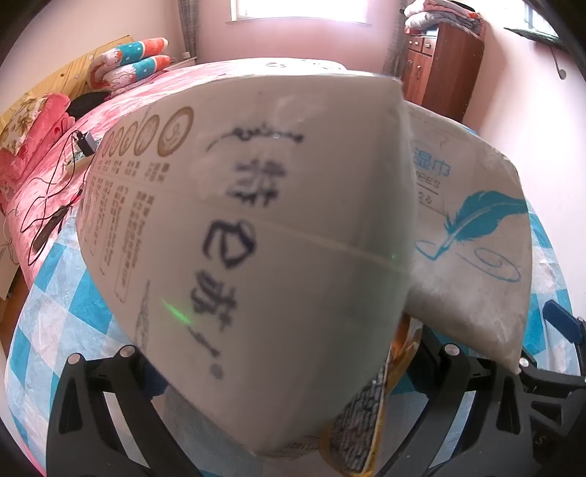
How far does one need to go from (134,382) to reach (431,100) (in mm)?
1543

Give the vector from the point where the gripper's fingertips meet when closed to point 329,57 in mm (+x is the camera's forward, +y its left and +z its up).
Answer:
(1574, -405, 1879)

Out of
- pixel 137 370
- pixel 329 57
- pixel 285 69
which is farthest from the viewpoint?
pixel 329 57

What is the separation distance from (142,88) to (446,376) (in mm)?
1710

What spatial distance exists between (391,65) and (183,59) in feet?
7.29

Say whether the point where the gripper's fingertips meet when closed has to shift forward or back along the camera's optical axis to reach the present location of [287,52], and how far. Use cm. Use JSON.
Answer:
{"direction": "forward", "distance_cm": 162.4}

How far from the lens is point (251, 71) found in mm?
837

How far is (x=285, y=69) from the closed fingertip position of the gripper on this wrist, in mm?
1072

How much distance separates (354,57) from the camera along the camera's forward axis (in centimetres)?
162.3

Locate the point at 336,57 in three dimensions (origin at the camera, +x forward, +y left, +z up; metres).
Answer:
(1.688, -0.470, 1.838)

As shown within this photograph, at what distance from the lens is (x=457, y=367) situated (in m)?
0.05

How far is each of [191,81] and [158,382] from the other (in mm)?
1212

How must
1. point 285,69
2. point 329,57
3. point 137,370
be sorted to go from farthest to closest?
point 329,57 → point 285,69 → point 137,370

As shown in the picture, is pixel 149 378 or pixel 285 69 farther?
pixel 285 69

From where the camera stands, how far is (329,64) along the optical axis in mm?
984

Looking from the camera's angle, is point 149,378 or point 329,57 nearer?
point 149,378

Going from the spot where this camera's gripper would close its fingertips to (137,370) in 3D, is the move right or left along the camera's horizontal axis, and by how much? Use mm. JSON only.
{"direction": "left", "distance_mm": 55}

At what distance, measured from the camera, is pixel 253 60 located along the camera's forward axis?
3.708ft

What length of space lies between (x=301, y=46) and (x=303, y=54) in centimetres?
9.5

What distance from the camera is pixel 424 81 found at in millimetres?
928

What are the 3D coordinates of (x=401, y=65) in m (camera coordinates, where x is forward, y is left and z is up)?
(1.425, -1.039, 1.620)

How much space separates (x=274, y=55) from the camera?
1.81 metres

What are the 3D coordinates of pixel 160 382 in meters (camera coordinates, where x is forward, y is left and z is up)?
(0.064, 0.050, -0.056)

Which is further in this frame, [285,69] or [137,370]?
[285,69]

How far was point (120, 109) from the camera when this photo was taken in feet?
2.35

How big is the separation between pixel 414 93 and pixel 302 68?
34.79 inches

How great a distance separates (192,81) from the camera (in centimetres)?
82.6
